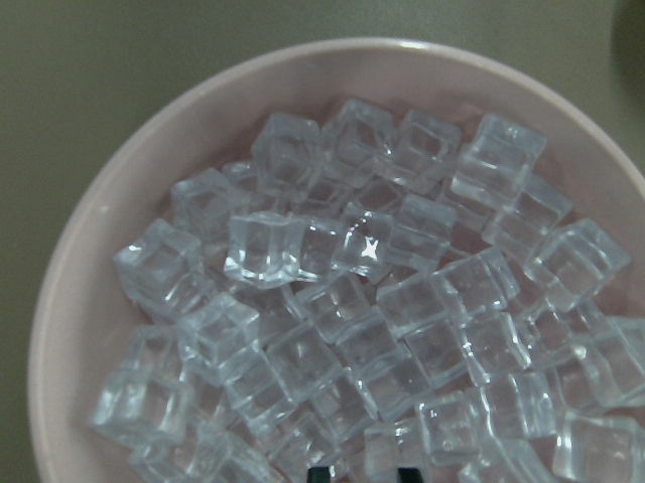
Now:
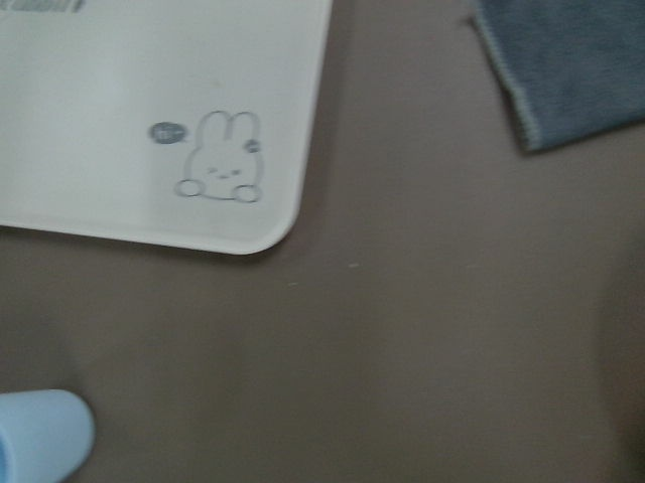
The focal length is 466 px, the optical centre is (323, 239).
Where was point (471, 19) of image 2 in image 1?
out of view
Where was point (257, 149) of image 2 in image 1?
out of view
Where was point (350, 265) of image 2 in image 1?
out of view
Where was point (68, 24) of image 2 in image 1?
out of view
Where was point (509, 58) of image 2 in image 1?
out of view
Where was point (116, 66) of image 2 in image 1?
out of view
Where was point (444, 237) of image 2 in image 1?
out of view
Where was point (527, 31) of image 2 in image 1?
out of view
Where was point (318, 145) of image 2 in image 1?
out of view
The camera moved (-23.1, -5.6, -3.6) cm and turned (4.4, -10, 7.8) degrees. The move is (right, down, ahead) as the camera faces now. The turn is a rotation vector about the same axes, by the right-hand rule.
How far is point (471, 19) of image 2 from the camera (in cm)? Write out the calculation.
Match in image 1: out of view, so can't triangulate
Depth ≈ 31.4 cm
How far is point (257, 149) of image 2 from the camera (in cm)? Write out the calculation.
Match in image 1: out of view, so can't triangulate
Depth ≈ 32.2 cm
